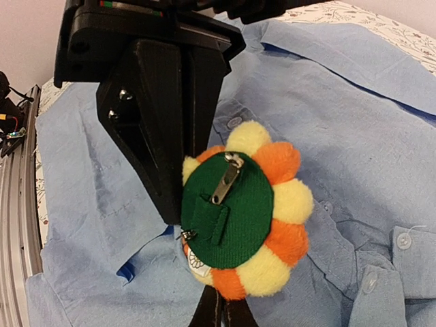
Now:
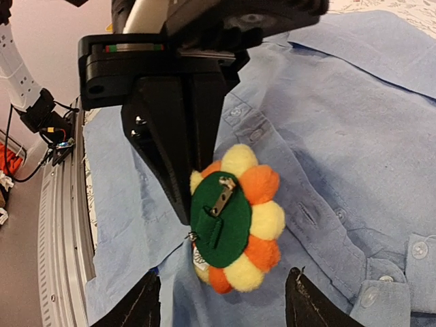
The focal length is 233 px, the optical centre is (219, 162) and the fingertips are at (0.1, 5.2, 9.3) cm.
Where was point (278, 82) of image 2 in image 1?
[252, 76]
